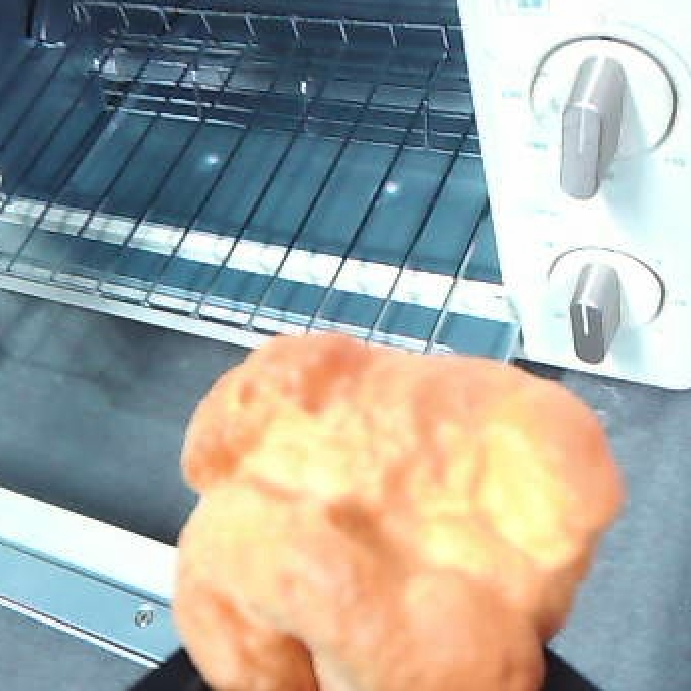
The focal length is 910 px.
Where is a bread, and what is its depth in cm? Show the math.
Location: (405, 510)
Edges: (176, 600), (542, 658)
Size in pixels = sqrt((542 - 176)^2 + (658 - 600)^2) = 371 px
Actual size ≈ 4.0 cm
Depth = focal length * actual size / size in pixels = 910 * 4.0 / 371 = 9.8 cm
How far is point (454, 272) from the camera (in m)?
0.368
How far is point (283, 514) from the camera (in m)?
0.096
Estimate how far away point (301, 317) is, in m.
0.385
